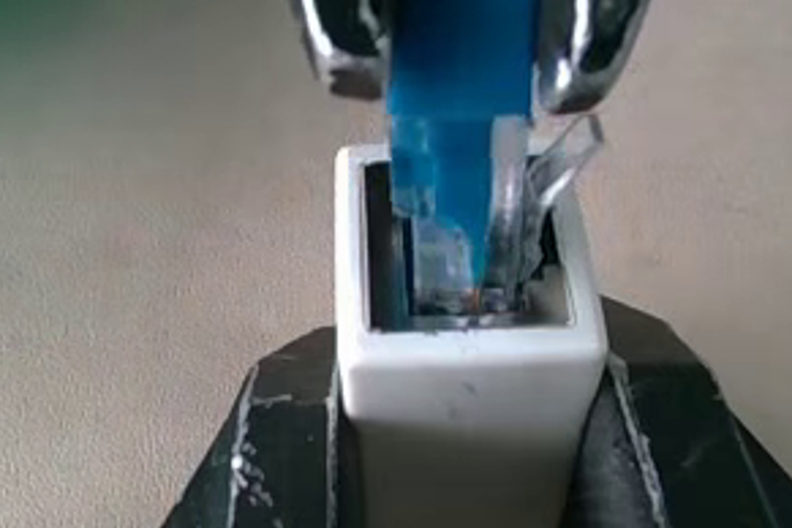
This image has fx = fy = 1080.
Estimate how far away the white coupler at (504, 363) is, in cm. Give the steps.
True span ≈ 1.8 cm
Opposite edges: (338, 363), (605, 363)
Span in the image = 605 - 338 = 267 px
Depth = focal length · true span / span in the image = 1080 · 1.8 / 267 = 7.3 cm
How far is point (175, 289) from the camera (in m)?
0.114
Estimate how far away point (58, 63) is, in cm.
13.9
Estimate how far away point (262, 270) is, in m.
0.114
